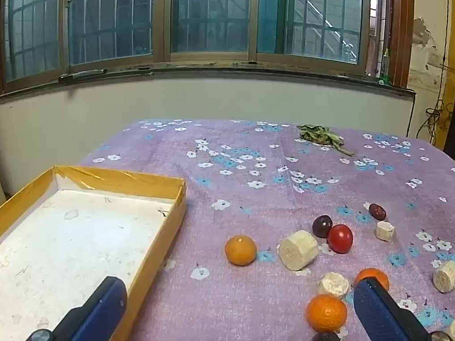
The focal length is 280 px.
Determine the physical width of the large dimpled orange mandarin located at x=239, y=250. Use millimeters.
Roughly 33 mm.

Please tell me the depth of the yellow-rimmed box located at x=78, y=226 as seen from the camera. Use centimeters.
Estimated at 30.9 cm.

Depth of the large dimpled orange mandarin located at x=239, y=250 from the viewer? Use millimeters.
I'd say 271 mm.

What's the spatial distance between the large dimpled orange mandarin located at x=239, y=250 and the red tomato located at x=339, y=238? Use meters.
I get 0.112 m.

